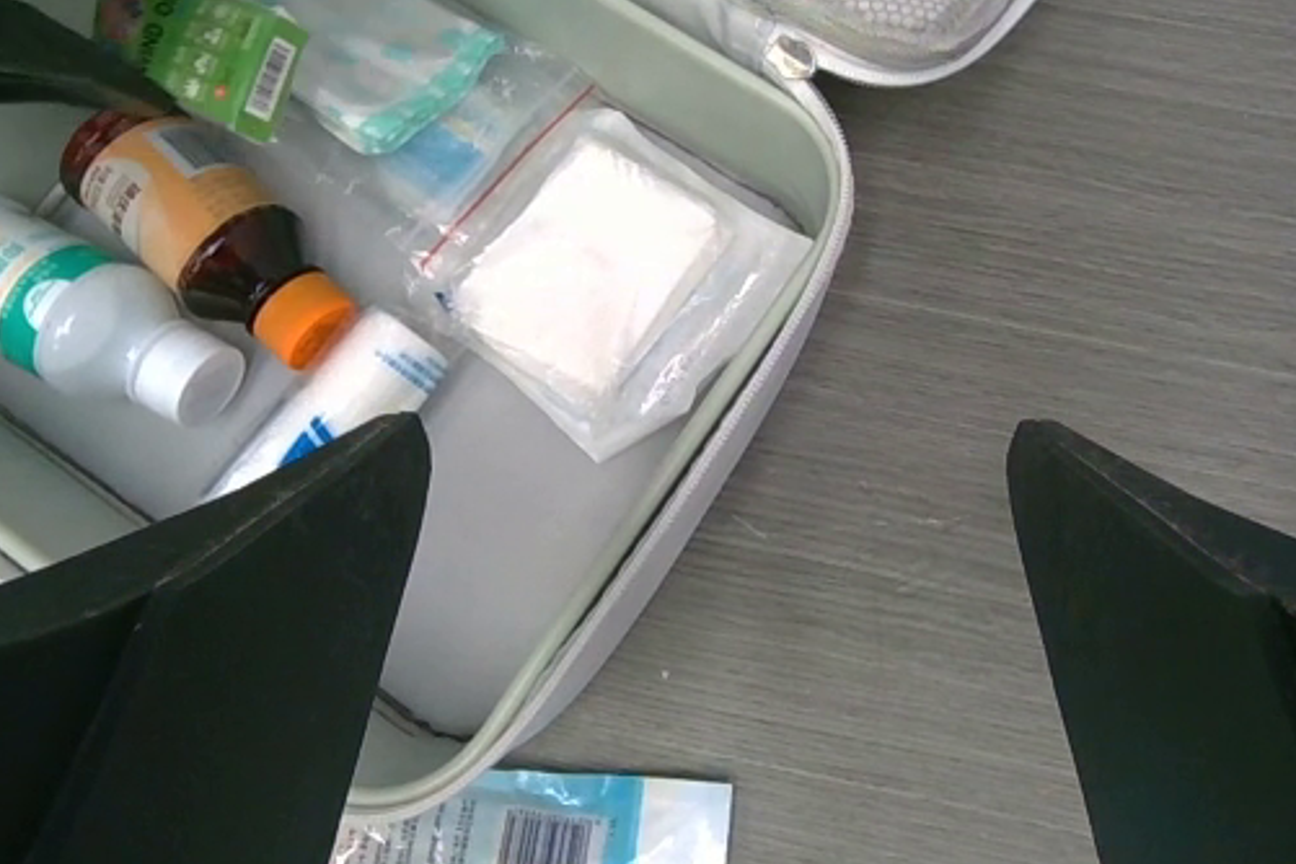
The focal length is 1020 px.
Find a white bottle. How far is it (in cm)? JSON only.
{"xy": [3, 280], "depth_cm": 30.4}
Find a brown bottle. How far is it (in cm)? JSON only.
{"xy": [187, 210], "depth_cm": 30.9}
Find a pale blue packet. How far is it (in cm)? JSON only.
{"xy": [389, 60], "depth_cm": 34.3}
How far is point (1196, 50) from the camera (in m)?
0.375
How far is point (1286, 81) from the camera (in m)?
0.372
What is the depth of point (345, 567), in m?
0.121
